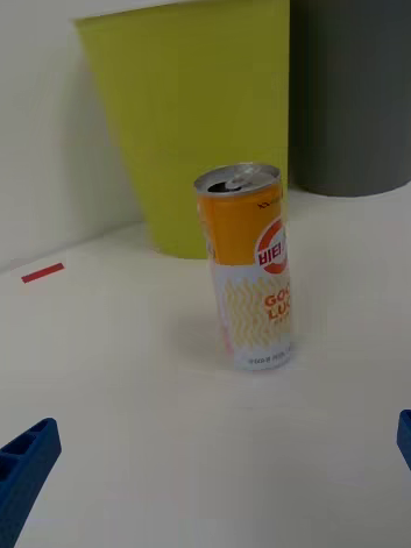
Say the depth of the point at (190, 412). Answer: 296 mm
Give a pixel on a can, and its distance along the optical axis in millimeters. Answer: (247, 265), 274 mm
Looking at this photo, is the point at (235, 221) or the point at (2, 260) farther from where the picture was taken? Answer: The point at (2, 260)
